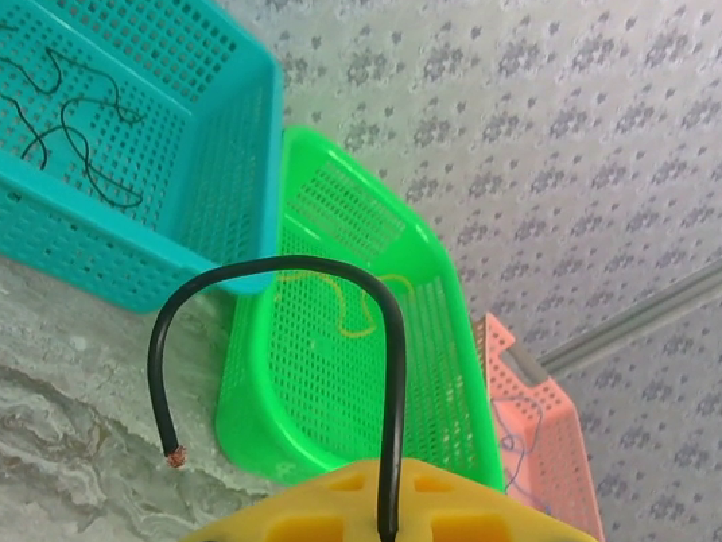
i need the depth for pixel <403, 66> I'd estimate 0.603 m.
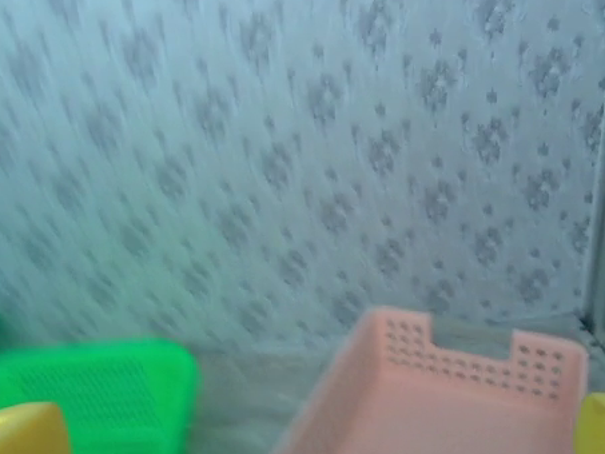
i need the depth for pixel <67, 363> I'd estimate 0.560 m.
